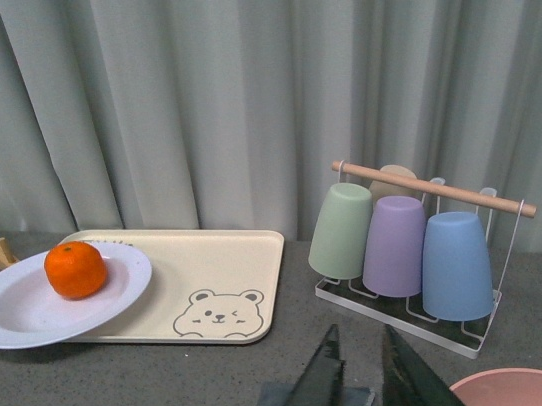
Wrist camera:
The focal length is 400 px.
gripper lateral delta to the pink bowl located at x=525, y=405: 0.167 meters right
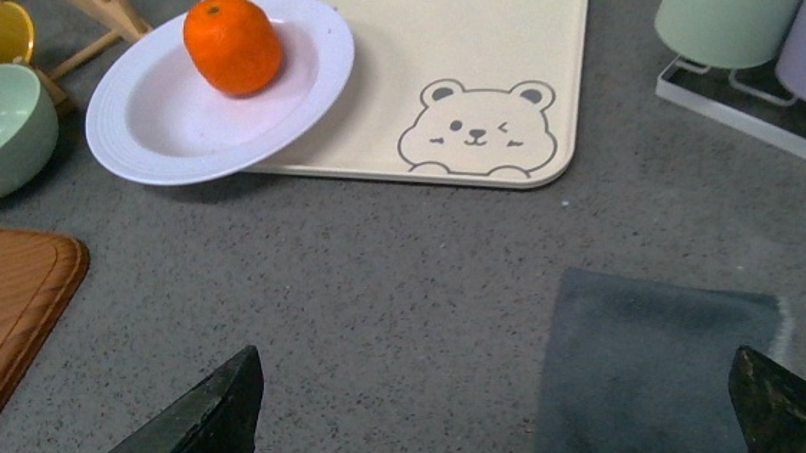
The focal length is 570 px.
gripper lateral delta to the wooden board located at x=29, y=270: 0.301 meters left
